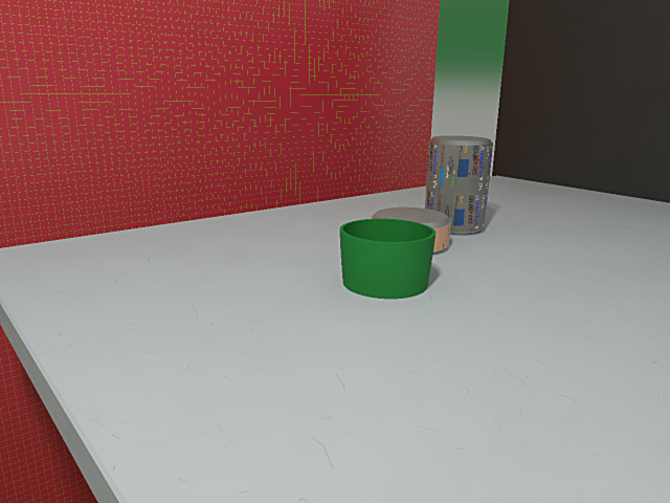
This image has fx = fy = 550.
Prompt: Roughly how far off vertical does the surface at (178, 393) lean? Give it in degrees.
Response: 90°

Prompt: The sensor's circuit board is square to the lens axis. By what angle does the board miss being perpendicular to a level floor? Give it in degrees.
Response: 17°

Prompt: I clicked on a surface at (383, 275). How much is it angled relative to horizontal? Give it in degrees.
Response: 85°

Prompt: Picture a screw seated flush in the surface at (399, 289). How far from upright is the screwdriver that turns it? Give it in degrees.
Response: 84°

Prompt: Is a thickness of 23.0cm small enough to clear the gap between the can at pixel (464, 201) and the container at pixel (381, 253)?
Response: No

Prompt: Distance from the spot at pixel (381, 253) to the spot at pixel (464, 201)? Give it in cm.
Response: 23.3cm

